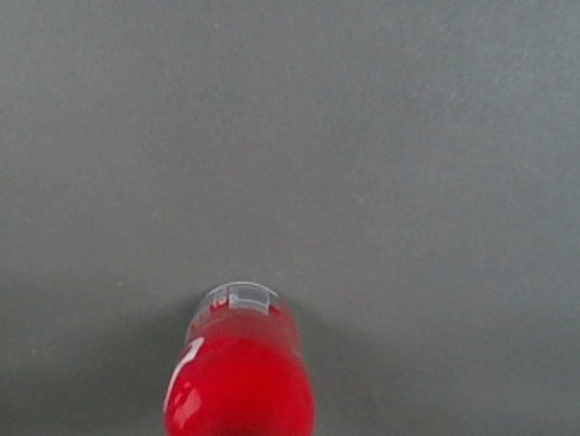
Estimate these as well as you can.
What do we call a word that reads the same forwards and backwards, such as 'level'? A palindrome
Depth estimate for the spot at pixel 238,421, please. Looks like 20.1 cm.
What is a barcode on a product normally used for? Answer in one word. Scanning
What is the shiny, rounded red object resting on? It is resting on a plain grey surface.
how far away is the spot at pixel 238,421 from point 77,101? They're about 18.0 cm apart.
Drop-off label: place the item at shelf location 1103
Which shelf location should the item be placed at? Shelf location 1103
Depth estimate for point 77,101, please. The depth is 30.9 cm.
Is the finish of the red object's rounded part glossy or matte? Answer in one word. Glossy
